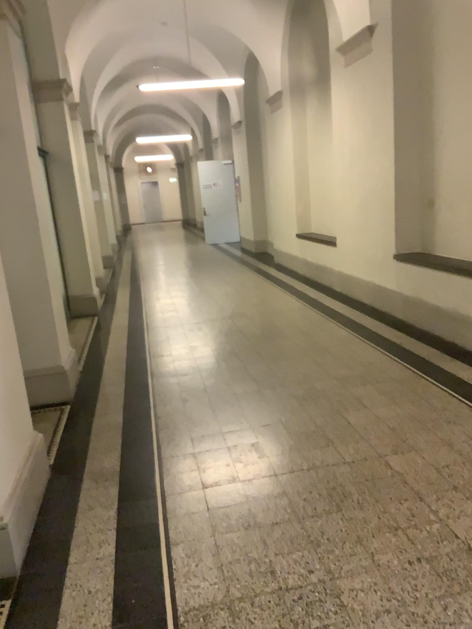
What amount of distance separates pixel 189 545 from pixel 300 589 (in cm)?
54

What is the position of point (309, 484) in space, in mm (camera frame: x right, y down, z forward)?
(384, 906, 2707)

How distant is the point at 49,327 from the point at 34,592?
2.25 metres

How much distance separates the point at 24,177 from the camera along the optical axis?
3830mm

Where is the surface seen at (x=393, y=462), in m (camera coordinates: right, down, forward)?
(0.86, 0.83, 2.85)

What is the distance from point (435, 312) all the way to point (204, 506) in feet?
10.7

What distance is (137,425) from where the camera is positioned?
356 cm

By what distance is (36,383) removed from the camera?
4.08 metres

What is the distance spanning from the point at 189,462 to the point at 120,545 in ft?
2.42

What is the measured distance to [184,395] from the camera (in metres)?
3.99

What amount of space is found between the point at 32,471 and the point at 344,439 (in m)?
1.74

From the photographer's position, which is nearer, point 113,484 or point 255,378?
point 113,484

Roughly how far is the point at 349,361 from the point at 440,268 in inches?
50.4

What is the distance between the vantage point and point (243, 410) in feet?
12.0

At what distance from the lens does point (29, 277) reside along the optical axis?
395 centimetres

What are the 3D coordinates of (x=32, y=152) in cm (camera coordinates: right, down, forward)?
(-148, -113, 385)

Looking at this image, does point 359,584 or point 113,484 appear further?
point 113,484

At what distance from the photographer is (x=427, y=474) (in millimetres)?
2715

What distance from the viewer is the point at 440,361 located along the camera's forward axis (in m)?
4.29

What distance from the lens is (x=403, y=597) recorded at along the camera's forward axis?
1.94 metres

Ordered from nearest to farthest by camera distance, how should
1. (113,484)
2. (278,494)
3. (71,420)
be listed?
1. (278,494)
2. (113,484)
3. (71,420)

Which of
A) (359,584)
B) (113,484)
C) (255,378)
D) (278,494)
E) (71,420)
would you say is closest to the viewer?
(359,584)

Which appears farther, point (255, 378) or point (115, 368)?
point (115, 368)
